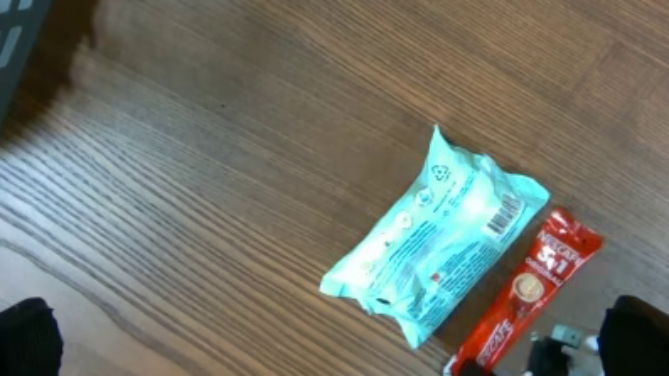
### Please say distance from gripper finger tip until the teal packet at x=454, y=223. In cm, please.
23.7 centimeters

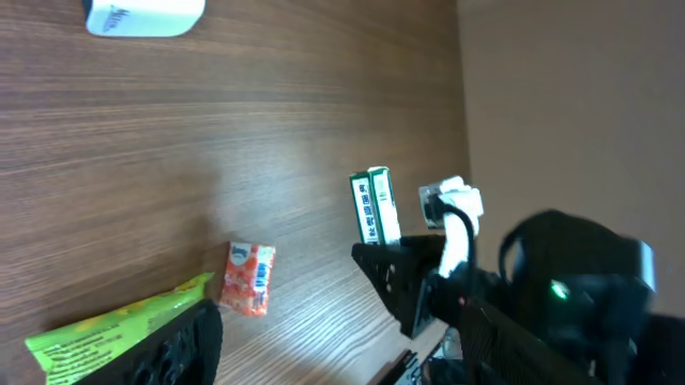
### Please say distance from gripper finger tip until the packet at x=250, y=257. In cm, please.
28.4 centimeters

